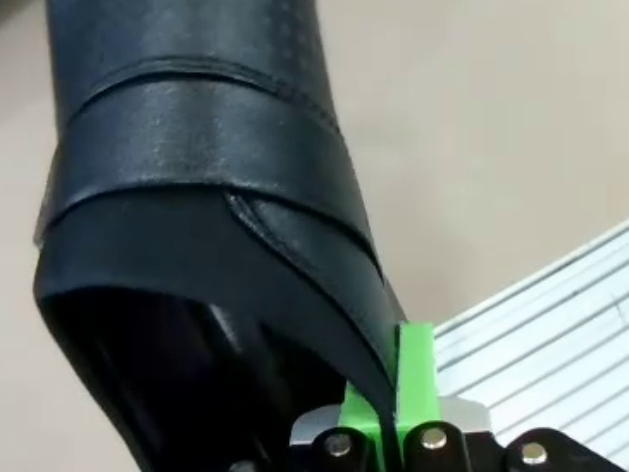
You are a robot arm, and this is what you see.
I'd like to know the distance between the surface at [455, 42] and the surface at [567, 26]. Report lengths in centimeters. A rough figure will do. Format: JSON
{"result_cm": 8}

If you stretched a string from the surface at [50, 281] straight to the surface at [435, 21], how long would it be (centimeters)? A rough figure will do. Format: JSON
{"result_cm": 36}

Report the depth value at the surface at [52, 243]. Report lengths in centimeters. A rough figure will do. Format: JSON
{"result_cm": 12}

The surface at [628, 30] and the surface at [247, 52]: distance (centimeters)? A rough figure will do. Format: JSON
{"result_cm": 39}

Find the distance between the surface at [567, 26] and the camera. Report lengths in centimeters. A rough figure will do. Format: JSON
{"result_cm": 40}

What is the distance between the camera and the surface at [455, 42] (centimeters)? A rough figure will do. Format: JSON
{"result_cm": 41}

